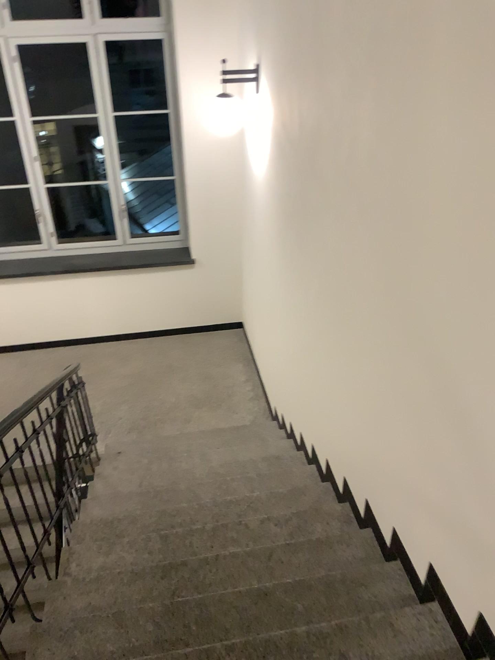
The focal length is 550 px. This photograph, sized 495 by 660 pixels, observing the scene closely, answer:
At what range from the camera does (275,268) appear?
14.0ft

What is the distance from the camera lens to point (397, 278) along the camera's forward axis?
2145mm

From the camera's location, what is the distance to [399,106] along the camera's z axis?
77.1 inches

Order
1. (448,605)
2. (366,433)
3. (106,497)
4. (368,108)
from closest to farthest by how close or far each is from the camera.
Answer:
(448,605)
(368,108)
(366,433)
(106,497)

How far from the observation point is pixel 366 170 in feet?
7.65

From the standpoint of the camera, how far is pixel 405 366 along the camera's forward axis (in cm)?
217

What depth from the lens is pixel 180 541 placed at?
2816 millimetres

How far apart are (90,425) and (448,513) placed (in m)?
2.54

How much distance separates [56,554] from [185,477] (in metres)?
1.20

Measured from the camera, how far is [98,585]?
97.1 inches

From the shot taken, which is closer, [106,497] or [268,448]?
[106,497]

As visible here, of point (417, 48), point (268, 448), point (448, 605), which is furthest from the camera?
point (268, 448)

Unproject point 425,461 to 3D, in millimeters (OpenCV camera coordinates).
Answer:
(674, 522, 2066)

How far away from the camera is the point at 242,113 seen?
14.5ft

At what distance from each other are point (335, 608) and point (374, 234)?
152cm

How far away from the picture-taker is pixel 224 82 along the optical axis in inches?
173

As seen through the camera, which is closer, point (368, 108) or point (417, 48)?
point (417, 48)

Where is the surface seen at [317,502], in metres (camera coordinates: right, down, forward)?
(0.40, 1.03, 3.14)

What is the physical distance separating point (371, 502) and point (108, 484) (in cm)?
187

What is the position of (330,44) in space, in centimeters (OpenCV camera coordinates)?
(39, -131, 257)

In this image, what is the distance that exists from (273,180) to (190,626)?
3.02 meters

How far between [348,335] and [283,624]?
4.43 ft

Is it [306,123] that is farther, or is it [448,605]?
[306,123]
